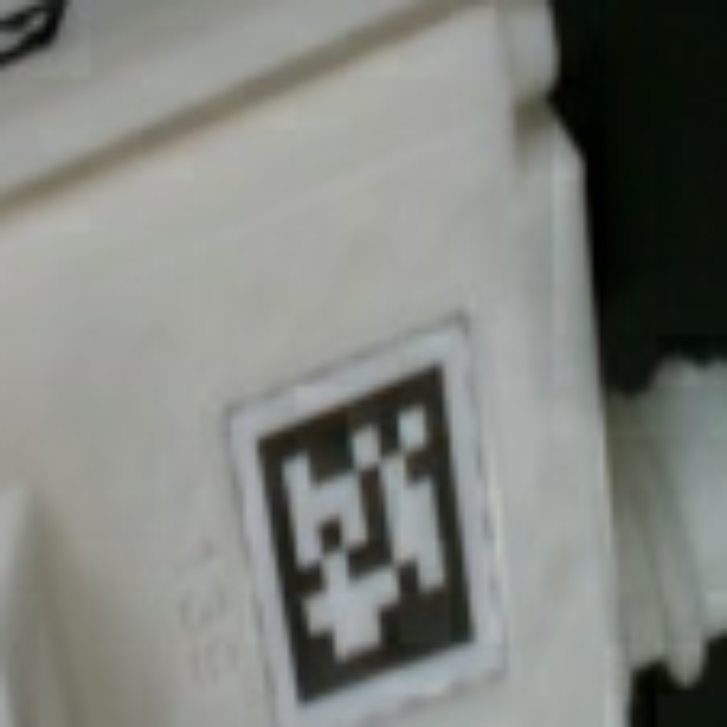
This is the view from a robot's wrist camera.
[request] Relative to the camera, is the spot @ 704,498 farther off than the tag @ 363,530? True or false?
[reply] true
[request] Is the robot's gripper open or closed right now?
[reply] I can't tell, because no gripper jaws are clearly visible in this view.
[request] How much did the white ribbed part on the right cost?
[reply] Can't tell from a photo.
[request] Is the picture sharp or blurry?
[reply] It's rather blurry, with soft edges and little fine detail.
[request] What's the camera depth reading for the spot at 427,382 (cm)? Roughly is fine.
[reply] 11
